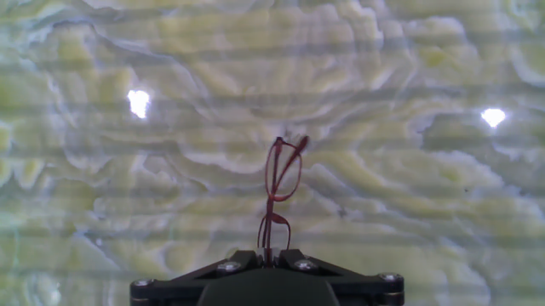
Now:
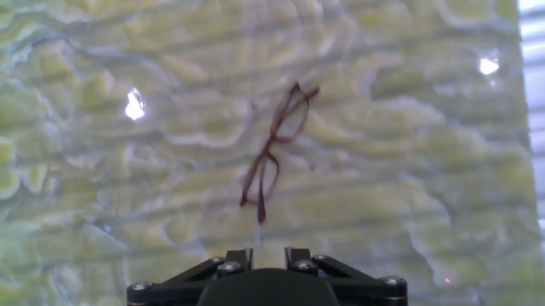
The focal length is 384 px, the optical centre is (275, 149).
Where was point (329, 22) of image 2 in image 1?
[387, 54]
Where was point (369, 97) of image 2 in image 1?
[419, 144]
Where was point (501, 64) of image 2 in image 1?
out of view
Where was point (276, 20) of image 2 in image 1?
[328, 43]
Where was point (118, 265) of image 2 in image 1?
[104, 285]
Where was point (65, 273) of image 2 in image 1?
[42, 283]
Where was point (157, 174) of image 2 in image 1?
[164, 190]
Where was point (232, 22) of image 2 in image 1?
[279, 37]
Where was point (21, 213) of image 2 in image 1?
[6, 208]
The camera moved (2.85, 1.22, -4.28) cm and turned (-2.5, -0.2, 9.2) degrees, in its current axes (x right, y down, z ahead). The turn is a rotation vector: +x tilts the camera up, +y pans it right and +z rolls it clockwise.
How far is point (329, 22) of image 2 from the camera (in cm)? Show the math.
Same point in image 1: (387, 54)
Lens distortion: small
With the camera's turn undone = (387, 54) rotated by (2.5, 0.2, -9.2) degrees = (372, 19)
Disparity in x = 372 - 329 = 43 px
Pixels from centre = 372 - 275 = 97 px
Depth = (focal length * move right - pixels from centre * move ahead) / disparity = (384 * 2.85 - 97 * (-4.28)) / 43 = (1094.4 - (-415.16)) / 43 = 1509.56 / 43 = 35.1 cm
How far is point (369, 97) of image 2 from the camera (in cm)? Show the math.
Same point in image 1: (419, 144)
Lens distortion: small
With the camera's turn undone = (419, 144) rotated by (2.5, 0.2, -9.2) degrees = (417, 104)
Disparity in x = 417 - 369 = 48 px
Pixels from centre = 417 - 275 = 142 px
Depth = (focal length * move right - pixels from centre * move ahead) / disparity = (384 * 2.85 - 142 * (-4.28)) / 48 = (1094.4 - (-607.76)) / 48 = 1702.16 / 48 = 35.5 cm
